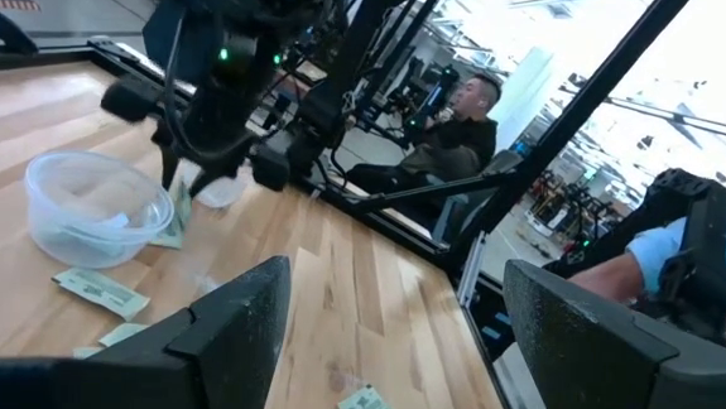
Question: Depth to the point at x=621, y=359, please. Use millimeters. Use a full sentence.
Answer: From the lens, the point at x=621, y=359 is about 66 mm away.

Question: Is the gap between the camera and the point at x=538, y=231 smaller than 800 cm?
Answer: yes

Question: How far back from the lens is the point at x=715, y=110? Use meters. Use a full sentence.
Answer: Seen from the camera, the point at x=715, y=110 lies at a depth of 3.193 m.

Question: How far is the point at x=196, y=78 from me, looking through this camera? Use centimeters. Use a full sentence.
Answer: The point at x=196, y=78 lies at roughly 31.8 cm from the camera.

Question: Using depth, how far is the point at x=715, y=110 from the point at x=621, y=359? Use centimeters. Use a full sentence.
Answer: A string stretched from the point at x=715, y=110 to the point at x=621, y=359 would measure 423.6 cm.

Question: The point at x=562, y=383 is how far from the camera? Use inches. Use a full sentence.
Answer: Along the camera's viewing axis, the point at x=562, y=383 is 3.2 in out.

